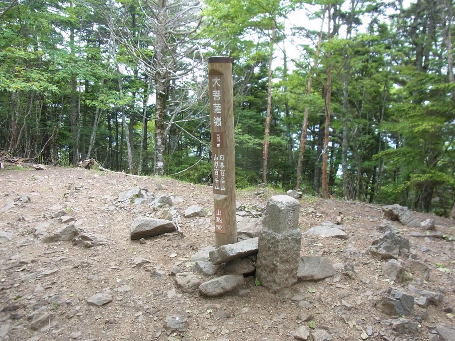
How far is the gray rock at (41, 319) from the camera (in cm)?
266.7
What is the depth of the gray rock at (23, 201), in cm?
570.3
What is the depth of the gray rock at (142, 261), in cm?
364.6
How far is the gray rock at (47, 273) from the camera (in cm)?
339.3
